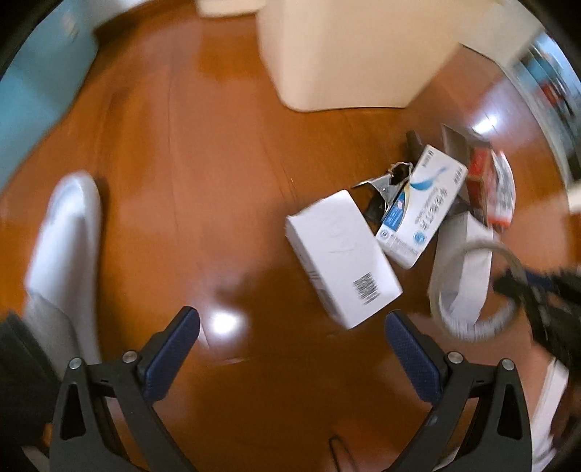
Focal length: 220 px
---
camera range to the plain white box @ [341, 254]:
18 cm
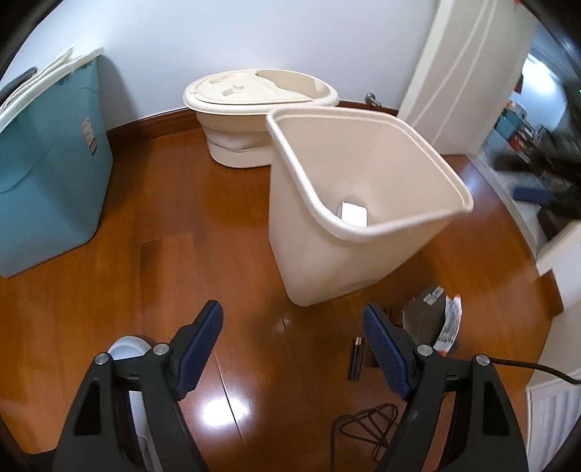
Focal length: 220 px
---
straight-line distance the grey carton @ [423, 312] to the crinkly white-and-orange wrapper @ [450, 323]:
9 cm
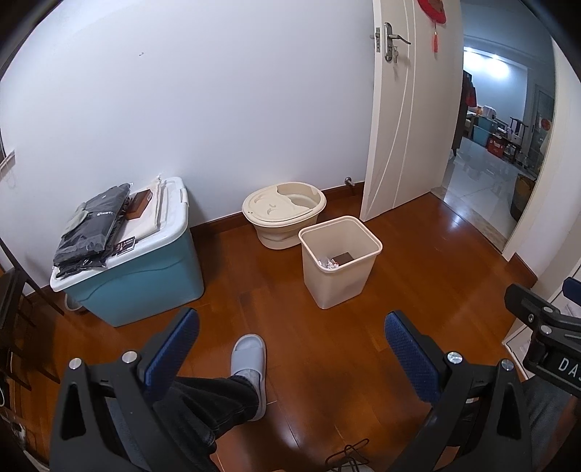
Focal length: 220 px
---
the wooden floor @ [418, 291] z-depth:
84 cm
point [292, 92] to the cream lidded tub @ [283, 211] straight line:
55 cm
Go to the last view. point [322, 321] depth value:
78 cm
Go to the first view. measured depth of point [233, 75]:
27 cm
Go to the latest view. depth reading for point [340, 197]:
136 cm
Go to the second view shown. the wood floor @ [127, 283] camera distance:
35 cm
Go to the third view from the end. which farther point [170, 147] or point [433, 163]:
Point [170, 147]
